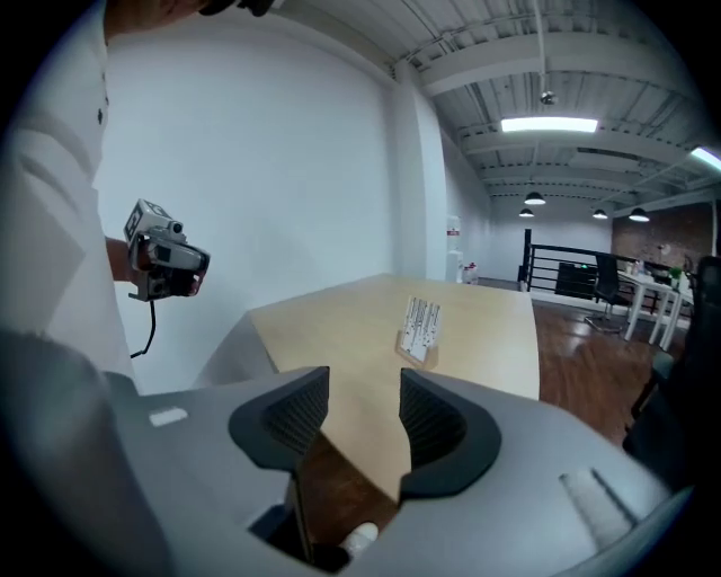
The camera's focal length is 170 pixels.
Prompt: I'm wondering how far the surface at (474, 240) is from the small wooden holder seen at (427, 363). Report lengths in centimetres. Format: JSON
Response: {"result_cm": 435.2}

